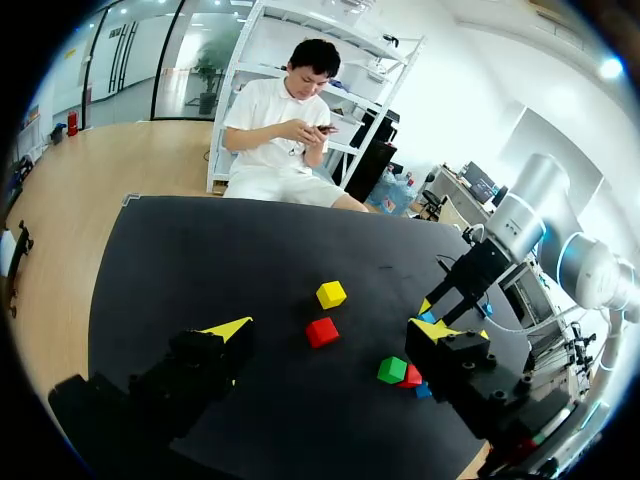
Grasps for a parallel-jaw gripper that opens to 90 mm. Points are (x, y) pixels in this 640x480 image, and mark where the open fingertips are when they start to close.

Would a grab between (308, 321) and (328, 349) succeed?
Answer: Yes

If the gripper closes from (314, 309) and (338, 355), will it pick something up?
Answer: Yes

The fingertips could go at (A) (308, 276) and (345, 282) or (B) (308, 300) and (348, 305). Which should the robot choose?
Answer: B

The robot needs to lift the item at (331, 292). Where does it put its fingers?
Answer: [[327, 281], [331, 317]]

